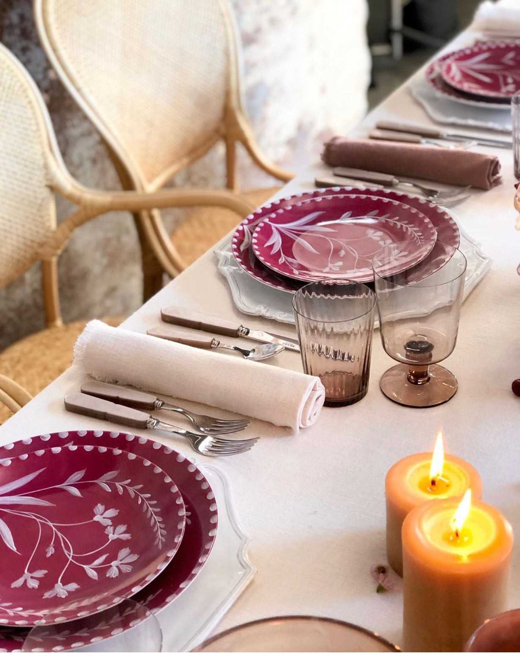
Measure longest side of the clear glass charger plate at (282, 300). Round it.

1 ft.

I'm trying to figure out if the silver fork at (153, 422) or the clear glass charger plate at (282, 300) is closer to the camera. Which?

The silver fork.

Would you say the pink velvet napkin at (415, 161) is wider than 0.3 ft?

No.

